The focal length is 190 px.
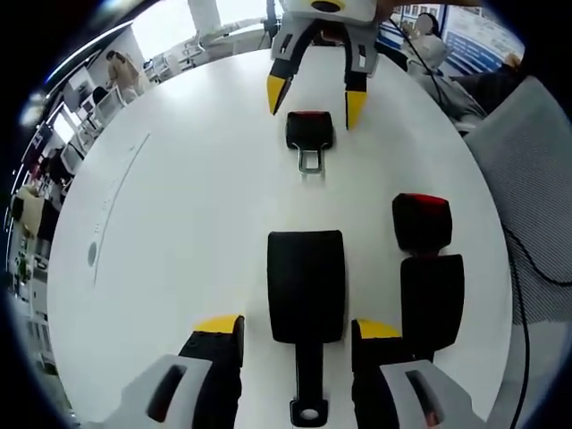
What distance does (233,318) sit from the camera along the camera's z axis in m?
0.10

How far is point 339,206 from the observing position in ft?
0.52

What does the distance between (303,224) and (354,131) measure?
0.13 m

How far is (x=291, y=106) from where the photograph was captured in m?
0.22

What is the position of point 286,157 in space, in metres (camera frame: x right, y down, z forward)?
(-0.008, -0.073, 0.183)

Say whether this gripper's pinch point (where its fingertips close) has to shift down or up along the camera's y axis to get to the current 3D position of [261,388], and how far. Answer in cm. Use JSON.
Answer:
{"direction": "down", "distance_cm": 6.5}

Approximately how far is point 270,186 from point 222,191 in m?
0.05

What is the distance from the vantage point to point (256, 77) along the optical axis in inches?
10.93

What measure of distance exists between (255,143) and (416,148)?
19.7 cm

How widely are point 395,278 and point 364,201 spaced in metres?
0.07

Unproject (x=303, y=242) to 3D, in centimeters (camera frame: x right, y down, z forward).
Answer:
(0.6, 0.9, 11.7)

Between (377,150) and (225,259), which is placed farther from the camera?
(377,150)

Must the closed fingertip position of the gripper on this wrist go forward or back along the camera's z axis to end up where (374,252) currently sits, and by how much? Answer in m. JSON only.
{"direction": "forward", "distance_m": 0.026}

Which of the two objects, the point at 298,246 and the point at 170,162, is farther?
the point at 170,162

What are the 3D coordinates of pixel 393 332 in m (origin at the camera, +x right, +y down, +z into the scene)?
(0.053, 0.055, 0.079)

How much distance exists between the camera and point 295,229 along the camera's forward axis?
15.4 centimetres

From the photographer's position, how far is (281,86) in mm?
160

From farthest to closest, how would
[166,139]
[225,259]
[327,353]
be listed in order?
[166,139] → [225,259] → [327,353]

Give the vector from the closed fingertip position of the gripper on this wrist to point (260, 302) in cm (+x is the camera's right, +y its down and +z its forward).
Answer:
(-2.9, -0.3, 1.9)

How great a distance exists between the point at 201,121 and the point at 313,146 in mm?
186

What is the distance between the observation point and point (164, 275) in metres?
0.15

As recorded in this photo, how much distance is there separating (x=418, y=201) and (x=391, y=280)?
0.217ft

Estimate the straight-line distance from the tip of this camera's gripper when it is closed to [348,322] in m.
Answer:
0.04

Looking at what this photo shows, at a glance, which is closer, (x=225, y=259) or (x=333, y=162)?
(x=225, y=259)

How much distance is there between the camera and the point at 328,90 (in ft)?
0.78

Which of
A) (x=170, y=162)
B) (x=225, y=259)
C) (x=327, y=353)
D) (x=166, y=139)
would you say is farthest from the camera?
(x=166, y=139)

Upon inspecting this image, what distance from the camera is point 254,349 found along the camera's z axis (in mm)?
121
